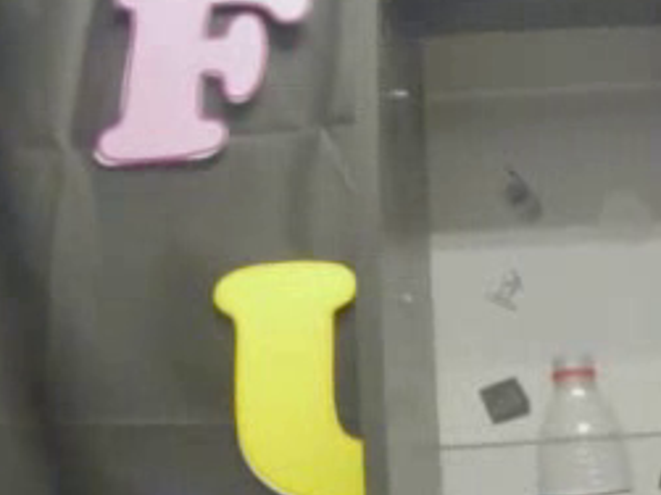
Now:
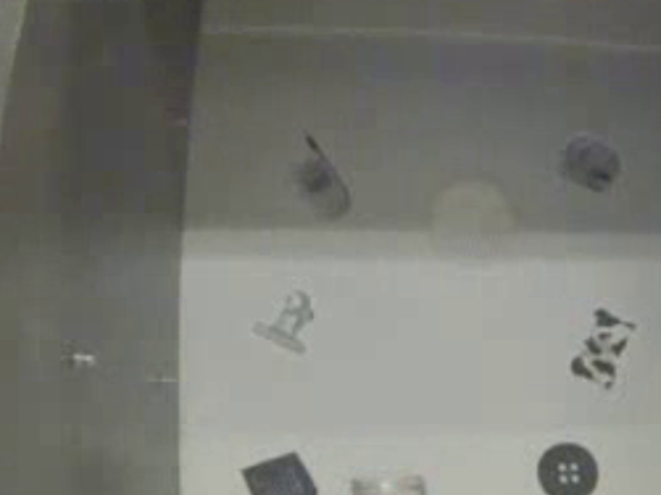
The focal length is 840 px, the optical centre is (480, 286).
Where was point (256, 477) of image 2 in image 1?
[488, 395]
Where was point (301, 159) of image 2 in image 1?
[505, 181]
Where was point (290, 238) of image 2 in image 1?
[504, 235]
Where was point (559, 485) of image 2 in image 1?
out of view
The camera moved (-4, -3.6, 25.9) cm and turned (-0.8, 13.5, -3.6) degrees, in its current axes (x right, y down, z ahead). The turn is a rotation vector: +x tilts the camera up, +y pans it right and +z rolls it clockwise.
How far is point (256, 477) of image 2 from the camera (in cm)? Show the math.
In image 1: (488, 395)
Lens distortion: too large to triangulate
Depth ≈ 48.1 cm
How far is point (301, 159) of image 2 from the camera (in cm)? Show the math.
In image 1: (505, 181)
Lens distortion: too large to triangulate
Depth ≈ 53.7 cm
